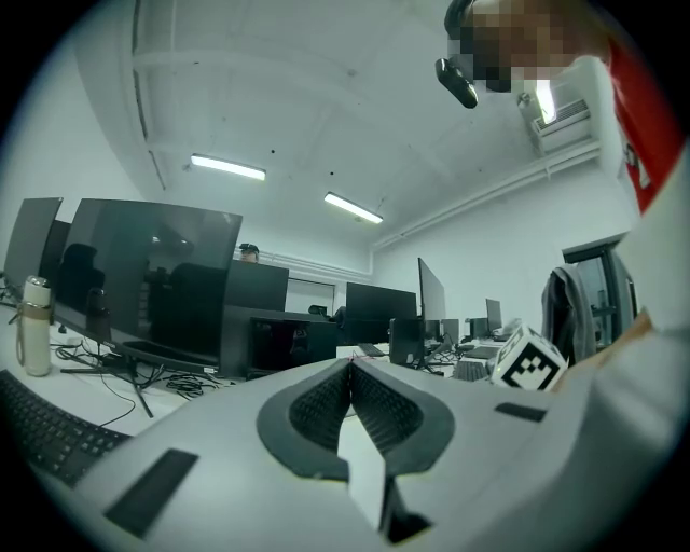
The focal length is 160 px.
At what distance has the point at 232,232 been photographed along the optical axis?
310mm

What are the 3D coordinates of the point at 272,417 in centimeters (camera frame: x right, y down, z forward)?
(-3.9, 7.6, 6.6)

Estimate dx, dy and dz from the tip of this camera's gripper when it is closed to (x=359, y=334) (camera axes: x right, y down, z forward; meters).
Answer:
(0.074, 0.304, 0.835)

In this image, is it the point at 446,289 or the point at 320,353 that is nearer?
the point at 320,353

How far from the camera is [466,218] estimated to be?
96.70 inches

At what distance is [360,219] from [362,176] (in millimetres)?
903

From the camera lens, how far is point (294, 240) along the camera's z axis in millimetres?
3543

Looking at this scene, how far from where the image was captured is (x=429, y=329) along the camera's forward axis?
55.4cm

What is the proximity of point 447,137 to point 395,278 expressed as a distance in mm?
2811

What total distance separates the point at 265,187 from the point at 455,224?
12.384 feet

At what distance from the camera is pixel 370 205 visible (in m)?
3.345

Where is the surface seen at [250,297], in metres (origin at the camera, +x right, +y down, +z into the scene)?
(-0.424, 0.096, 0.661)

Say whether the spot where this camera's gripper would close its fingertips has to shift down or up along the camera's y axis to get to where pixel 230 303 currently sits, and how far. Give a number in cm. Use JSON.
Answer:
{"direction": "down", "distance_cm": 6.7}

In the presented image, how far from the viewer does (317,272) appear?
11.886ft

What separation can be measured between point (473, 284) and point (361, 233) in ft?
9.609

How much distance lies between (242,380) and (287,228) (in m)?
3.545

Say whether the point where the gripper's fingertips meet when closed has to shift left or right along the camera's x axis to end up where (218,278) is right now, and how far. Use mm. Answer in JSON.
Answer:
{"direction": "left", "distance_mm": 270}

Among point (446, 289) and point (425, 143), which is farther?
point (446, 289)

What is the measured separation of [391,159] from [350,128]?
81.5cm

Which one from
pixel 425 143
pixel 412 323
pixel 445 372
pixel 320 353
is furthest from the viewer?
pixel 425 143

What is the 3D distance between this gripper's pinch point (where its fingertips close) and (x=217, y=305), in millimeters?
317

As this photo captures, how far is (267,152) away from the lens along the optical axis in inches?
85.59

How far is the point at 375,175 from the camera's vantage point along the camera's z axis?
2607 millimetres

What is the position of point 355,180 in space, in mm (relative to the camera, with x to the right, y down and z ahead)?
(172, -1759, 2753)

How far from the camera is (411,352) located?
807 millimetres

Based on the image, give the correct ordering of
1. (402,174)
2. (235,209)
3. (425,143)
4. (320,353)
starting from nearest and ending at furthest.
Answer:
(320,353)
(425,143)
(402,174)
(235,209)

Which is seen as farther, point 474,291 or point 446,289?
point 446,289
